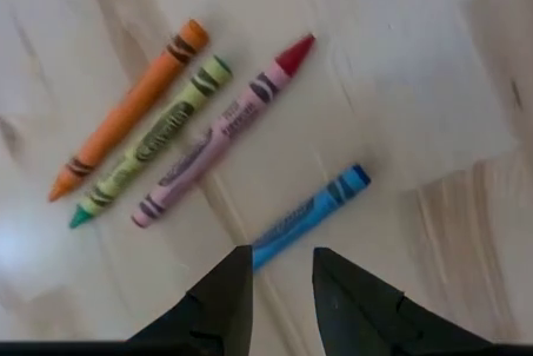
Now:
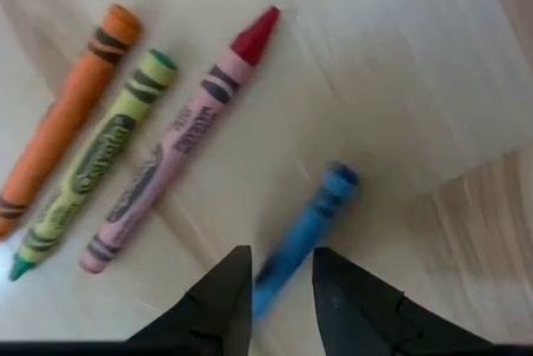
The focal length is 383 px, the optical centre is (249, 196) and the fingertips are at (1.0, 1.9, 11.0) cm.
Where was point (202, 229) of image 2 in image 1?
[234, 202]
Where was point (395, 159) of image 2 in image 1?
[392, 160]
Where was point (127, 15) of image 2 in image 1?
[199, 28]
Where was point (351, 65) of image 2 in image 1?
[364, 85]
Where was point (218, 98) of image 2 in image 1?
[261, 97]
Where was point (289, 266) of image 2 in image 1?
[297, 232]
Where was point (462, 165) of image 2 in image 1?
[443, 169]
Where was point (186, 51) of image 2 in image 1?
[240, 59]
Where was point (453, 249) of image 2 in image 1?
[431, 237]
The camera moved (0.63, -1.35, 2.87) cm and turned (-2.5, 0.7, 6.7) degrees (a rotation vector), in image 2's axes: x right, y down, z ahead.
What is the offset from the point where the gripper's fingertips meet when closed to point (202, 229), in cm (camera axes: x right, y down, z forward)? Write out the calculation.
In image 1: (234, 202)
Lens distortion: small
Without the rotation = (234, 202) rotated by (2.5, -0.7, -6.7) degrees = (229, 187)
Shift in y = 187 - 229 = -42 px
Pixels from centre = 187 - 196 = -9 px
Depth = (focal length · move down - pixels from centre · move ahead) / shift = (383 · (-1.35) - (-9) · 2.87) / (-42) = (-517.05 - (-25.83)) / (-42) = -491.22 / (-42) = 11.7 cm
Right of the camera = (x - centre x) · depth / focal length = (202 - 249) · 11.7 / 383 = -1.4 cm
Down from the camera = (y - centre y) · depth / focal length = (229 - 196) · 11.7 / 383 = 1.0 cm
From the fingertips = (right, down, depth) - fingertips = (-1.4, 1.0, 11.7) - (1.0, 1.9, 11.0) = (-2.4, -0.9, 0.7) cm
Between the fingers? maybe
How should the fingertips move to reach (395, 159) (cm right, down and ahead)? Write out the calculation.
In image 1: (392, 160)
Lens distortion: small
Without the rotation = (392, 160) rotated by (2.5, -0.7, -6.7) degrees = (381, 127)
Shift in y = 127 - 159 = -32 px
Pixels from centre = 127 - 196 = -69 px
Depth = (focal length · move down - pixels from centre · move ahead) / shift = (383 · (-1.35) - (-69) · 2.87) / (-32) = (-517.05 - (-198.03)) / (-32) = -319.02 / (-32) = 10.0 cm
Right of the camera = (x - centre x) · depth / focal length = (395 - 249) · 10.0 / 383 = 3.8 cm
Down from the camera = (y - centre y) · depth / focal length = (159 - 196) · 10.0 / 383 = -1.0 cm
From the fingertips = (right, down, depth) - fingertips = (3.8, -1.0, 10.0) - (1.0, 1.9, 11.0) = (2.8, -2.9, -1.0) cm
Between the fingers? no
